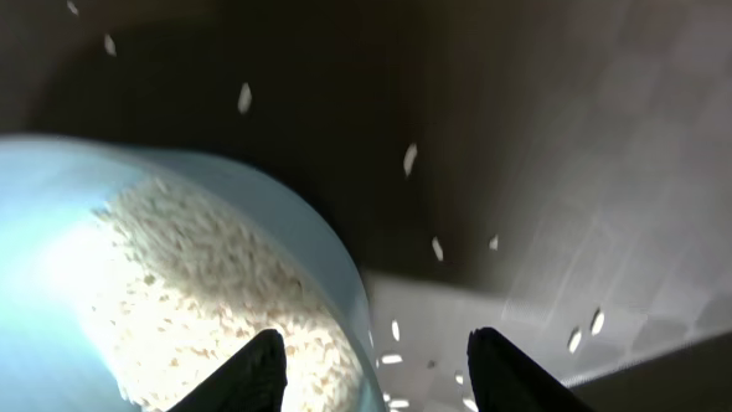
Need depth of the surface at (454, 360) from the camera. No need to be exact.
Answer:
Roughly 12 centimeters
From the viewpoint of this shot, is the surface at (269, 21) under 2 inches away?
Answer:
No
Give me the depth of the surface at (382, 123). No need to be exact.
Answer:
Roughly 10 centimeters
